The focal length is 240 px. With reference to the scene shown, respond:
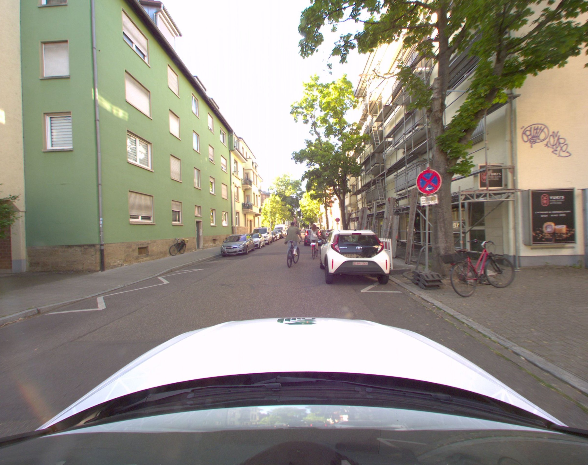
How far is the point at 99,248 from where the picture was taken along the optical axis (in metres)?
9.71

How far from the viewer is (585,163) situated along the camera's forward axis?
704 centimetres

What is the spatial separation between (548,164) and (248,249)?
14737mm

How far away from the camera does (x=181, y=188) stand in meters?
16.4

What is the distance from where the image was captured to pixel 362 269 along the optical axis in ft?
20.4

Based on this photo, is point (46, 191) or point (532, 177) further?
point (46, 191)

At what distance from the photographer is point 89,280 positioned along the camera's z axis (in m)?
8.27

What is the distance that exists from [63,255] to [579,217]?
1825 cm

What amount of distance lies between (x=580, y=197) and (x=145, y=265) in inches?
652

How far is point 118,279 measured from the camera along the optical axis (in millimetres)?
8512

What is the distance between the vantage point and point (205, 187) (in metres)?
20.6

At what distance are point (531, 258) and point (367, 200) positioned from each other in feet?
46.2

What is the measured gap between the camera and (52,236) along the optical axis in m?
9.71

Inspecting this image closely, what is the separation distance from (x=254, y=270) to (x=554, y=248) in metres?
9.64

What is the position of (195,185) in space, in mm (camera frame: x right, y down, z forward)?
(-8281, -3890, 19592)

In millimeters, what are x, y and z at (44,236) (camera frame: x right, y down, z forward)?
(-10386, 163, 9725)

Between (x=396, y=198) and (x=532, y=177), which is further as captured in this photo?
(x=396, y=198)

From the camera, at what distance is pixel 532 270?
6551mm

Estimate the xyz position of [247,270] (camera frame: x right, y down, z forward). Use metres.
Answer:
(-1.84, 1.47, 9.15)

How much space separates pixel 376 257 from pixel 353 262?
623 mm

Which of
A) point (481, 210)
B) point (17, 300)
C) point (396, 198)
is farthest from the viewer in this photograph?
point (396, 198)

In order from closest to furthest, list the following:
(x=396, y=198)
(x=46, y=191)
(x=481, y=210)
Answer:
(x=481, y=210)
(x=46, y=191)
(x=396, y=198)
